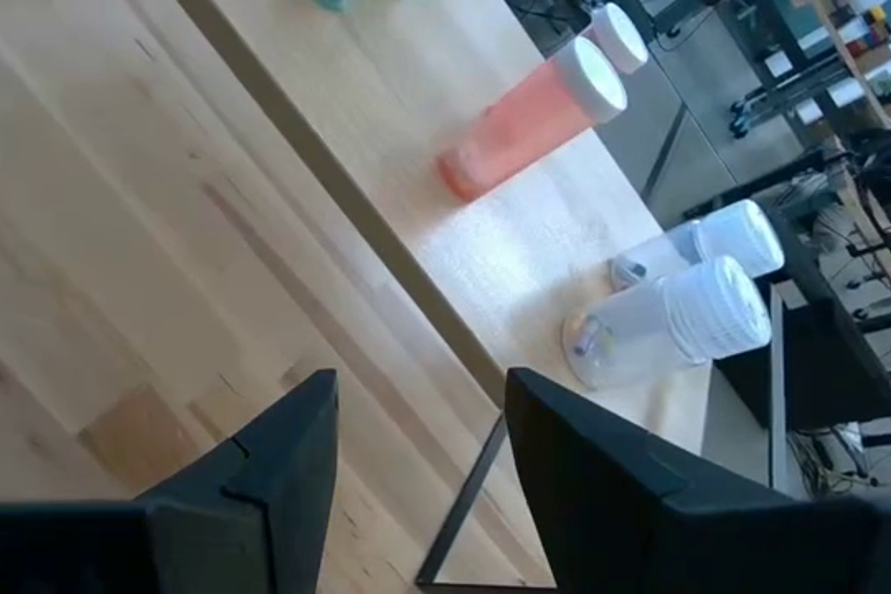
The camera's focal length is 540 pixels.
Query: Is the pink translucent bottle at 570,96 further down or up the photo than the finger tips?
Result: up
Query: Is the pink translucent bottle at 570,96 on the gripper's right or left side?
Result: right
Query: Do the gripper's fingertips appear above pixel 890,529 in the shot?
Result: yes
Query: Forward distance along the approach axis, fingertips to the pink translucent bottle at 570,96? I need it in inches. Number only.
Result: 3.2
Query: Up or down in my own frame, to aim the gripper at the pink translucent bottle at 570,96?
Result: up
